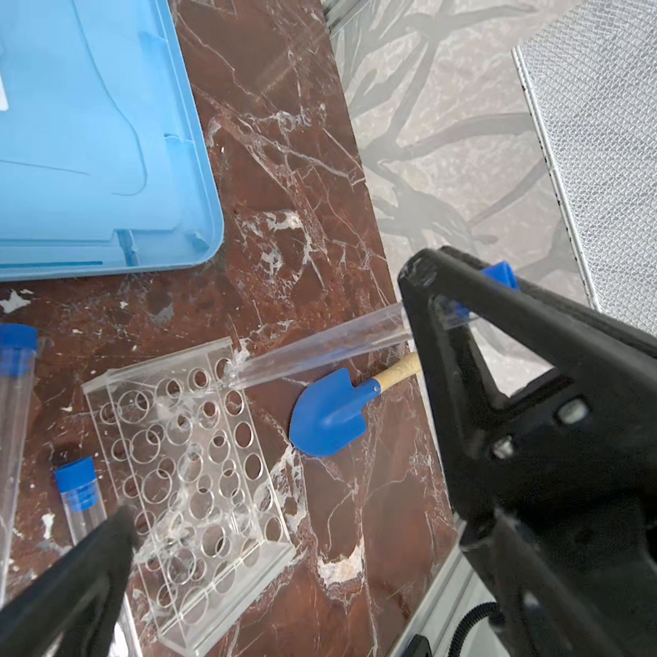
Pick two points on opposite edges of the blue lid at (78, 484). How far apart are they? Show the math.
Actual size ≈ 2.1 cm
Opposite edges: (71, 463), (86, 508)
Apparent size = sqrt((86 - 71)^2 + (508 - 463)^2) = 47 px
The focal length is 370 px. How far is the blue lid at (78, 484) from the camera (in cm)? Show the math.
Depth = focal length * actual size / apparent size = 370 * 2.1 / 47 = 16.5 cm
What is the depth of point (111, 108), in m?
0.236
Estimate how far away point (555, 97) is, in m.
0.424
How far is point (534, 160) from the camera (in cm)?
44.7
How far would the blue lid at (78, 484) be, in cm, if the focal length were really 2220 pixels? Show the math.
Depth = focal length * actual size / apparent size = 2220 * 2.1 / 47 = 99.2 cm
